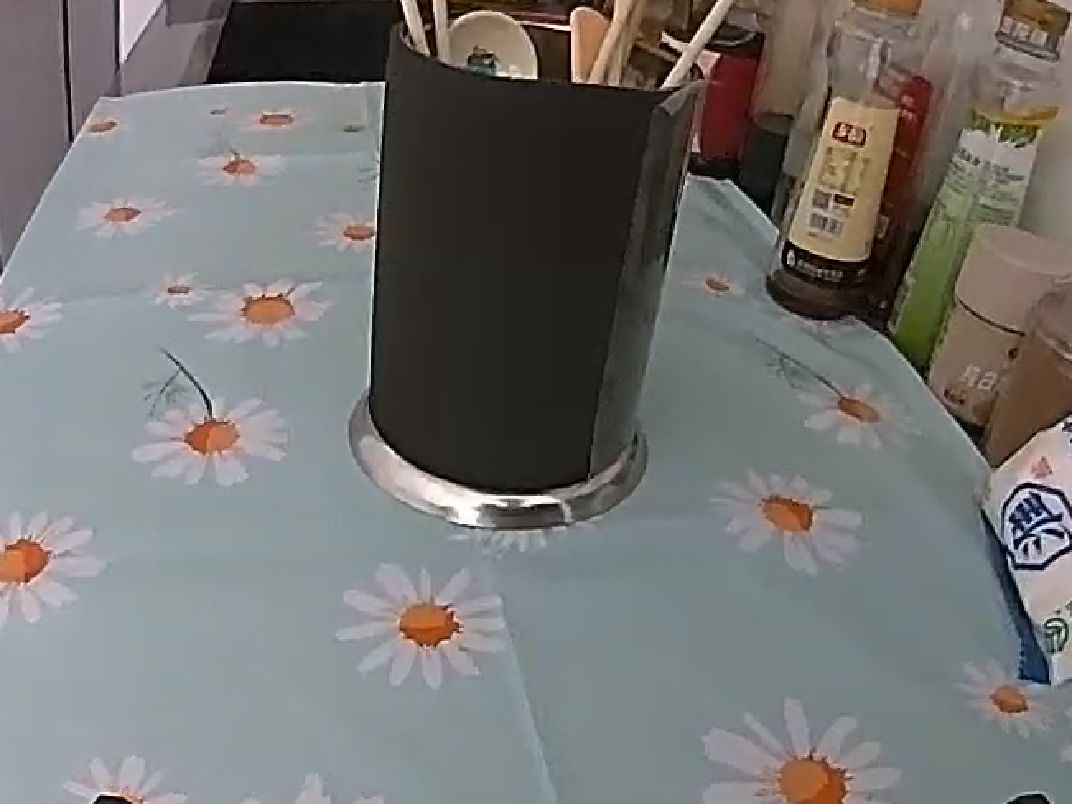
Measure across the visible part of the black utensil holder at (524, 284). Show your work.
Physical span ≈ 10.1 cm
Edge pixels: (376, 250), (663, 291)
Apparent span = √((663 − 376)² + (291 − 250)²) = 290 px
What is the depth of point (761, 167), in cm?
65.1
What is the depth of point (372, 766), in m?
0.284
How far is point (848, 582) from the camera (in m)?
0.375
